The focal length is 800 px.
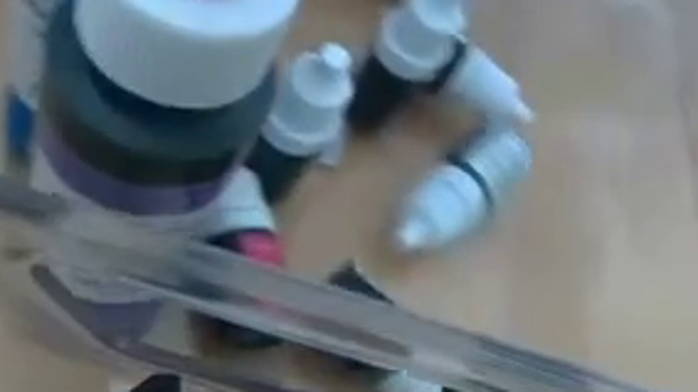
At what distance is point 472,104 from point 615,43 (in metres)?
0.081

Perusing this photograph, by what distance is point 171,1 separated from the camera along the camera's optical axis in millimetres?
112

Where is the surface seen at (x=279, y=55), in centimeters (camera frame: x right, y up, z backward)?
(-2.1, 4.1, -24.0)

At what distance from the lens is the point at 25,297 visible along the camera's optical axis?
0.173 meters

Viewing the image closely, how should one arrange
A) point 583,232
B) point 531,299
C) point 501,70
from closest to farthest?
point 531,299 → point 583,232 → point 501,70

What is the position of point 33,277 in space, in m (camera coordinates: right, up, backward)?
(-0.073, -0.019, -0.176)

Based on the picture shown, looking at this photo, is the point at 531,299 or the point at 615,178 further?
the point at 615,178

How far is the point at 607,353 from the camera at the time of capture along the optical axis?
0.775 ft

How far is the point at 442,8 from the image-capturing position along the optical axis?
9.38 inches

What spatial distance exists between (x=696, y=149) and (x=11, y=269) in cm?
23.4

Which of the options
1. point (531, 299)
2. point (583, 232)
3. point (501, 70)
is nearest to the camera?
point (531, 299)

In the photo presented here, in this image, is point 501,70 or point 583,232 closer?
point 583,232

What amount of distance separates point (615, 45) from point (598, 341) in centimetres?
12.2

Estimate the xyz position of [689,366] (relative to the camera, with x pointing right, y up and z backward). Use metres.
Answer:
(0.097, -0.050, -0.247)

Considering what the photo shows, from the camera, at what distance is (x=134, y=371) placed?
175 mm

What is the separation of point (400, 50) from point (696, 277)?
118 mm

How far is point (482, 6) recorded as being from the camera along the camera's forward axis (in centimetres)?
29.2

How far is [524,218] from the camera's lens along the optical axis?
250mm

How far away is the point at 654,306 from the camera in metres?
0.253

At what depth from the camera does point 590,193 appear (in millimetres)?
267

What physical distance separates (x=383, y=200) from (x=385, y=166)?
0.039 ft

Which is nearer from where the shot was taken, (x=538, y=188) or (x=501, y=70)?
(x=538, y=188)

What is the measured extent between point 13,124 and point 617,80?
0.685 feet
